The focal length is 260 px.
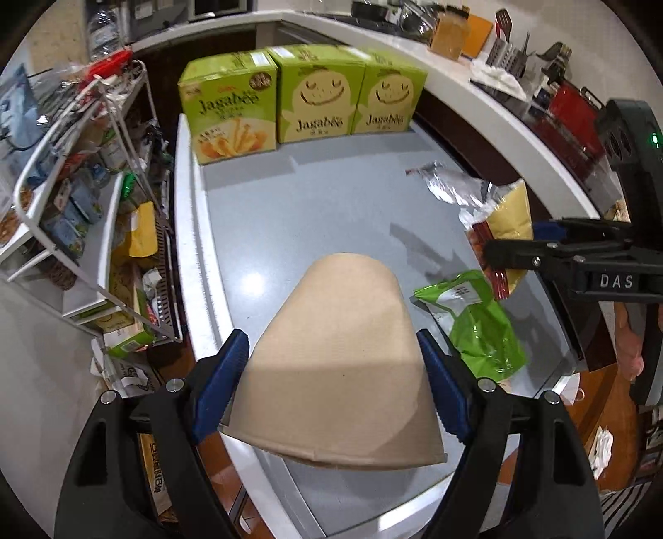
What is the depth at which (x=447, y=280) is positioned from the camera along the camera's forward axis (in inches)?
9.17

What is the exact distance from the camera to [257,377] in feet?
0.288

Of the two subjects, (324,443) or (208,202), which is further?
(208,202)

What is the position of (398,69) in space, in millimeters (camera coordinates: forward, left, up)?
(243, -89, 258)

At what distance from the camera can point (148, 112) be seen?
0.788m

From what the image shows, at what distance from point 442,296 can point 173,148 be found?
145.3cm

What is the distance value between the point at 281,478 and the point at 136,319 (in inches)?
24.06

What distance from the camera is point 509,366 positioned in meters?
0.165

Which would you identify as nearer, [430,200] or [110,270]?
[430,200]

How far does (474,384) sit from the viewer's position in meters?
0.070

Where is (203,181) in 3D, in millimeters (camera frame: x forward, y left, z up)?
(257, 145, 103)

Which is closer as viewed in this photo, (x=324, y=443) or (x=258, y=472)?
(x=324, y=443)

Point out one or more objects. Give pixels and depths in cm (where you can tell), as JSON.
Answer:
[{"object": "brown paper cup", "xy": [340, 365], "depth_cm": 8.5}, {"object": "white wire rack", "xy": [75, 199]}]

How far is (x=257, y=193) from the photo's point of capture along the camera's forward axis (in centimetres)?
25.7

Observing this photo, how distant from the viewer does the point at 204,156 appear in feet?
0.845

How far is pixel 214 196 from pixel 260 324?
15.1cm

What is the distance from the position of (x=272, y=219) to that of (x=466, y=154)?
290 mm

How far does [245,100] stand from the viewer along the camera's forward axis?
0.704 feet
